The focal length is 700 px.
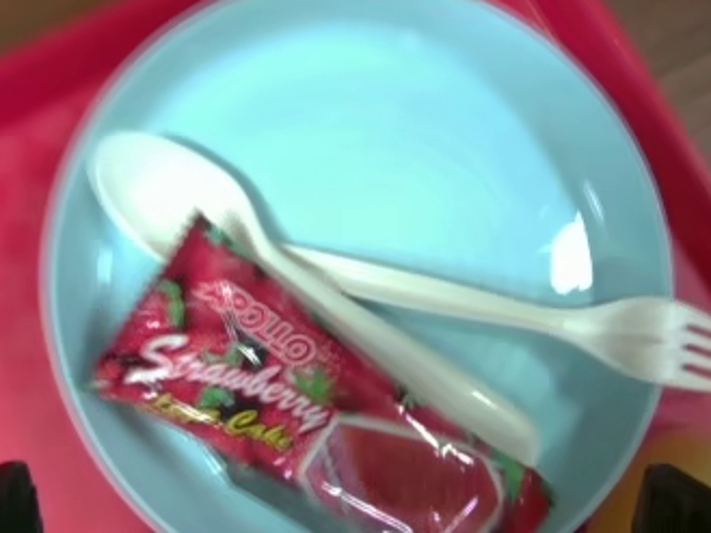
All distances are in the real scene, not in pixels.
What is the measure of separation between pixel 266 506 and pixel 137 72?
0.428 ft

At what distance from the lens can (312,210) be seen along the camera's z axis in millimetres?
220

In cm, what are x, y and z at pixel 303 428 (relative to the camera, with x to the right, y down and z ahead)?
(-1.4, 4.3, 18.5)

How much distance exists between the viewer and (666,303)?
0.707 feet

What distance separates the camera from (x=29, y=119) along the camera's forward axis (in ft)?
0.695

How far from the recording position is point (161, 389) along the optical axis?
0.606 ft

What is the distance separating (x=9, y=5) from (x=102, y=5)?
0.029m

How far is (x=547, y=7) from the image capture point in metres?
0.246

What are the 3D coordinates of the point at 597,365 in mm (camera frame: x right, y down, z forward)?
(74, 31, 218)

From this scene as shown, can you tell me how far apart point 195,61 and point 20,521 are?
5.95 inches

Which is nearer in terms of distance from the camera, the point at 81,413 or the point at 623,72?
the point at 81,413

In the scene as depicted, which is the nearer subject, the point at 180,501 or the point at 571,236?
the point at 180,501

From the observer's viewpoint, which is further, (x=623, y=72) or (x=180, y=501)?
(x=623, y=72)

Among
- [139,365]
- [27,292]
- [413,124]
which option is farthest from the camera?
[413,124]

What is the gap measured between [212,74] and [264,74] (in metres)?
0.016

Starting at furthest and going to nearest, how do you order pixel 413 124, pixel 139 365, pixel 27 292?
1. pixel 413 124
2. pixel 27 292
3. pixel 139 365

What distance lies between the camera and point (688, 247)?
0.247m

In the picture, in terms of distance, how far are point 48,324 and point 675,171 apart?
0.204 m

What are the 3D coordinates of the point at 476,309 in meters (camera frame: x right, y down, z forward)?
(0.037, 0.013, 0.218)

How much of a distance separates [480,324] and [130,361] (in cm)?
10.6

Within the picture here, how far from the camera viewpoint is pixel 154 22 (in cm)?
21.4

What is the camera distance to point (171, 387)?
185mm

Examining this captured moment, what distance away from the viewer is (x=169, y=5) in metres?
0.213
